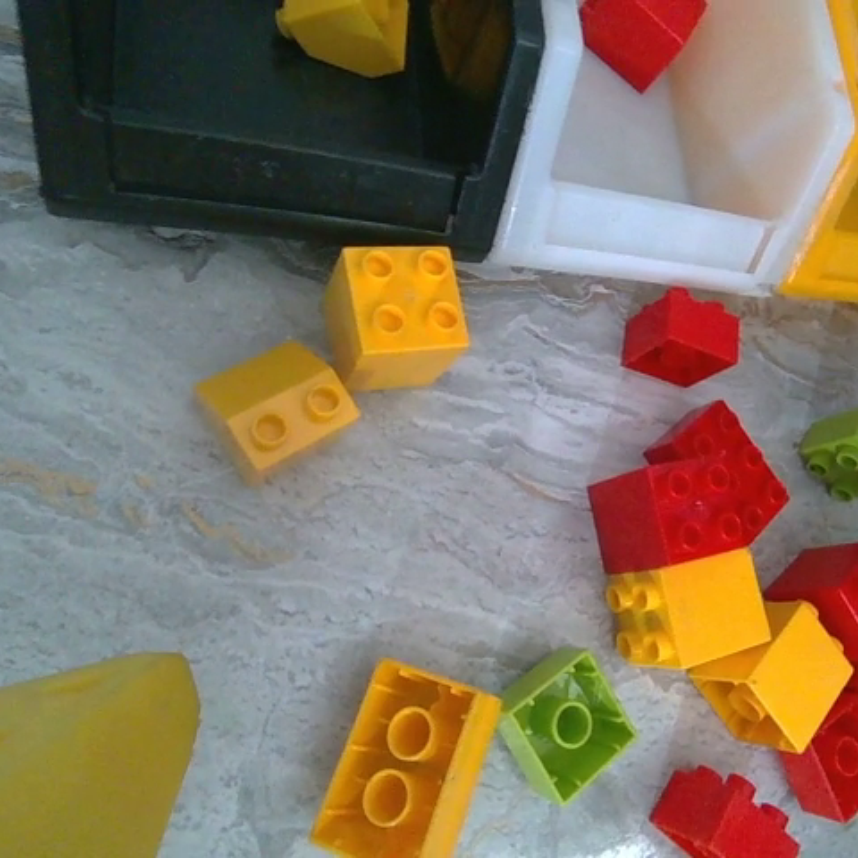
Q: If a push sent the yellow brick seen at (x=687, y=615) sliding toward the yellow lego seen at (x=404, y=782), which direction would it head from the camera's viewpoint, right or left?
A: Left
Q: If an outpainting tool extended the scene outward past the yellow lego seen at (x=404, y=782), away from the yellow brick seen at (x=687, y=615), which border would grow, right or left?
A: Left
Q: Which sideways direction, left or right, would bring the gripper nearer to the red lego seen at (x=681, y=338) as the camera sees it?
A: Right
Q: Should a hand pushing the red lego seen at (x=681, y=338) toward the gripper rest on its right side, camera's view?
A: Yes
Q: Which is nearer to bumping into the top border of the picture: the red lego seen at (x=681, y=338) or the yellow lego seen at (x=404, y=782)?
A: The red lego
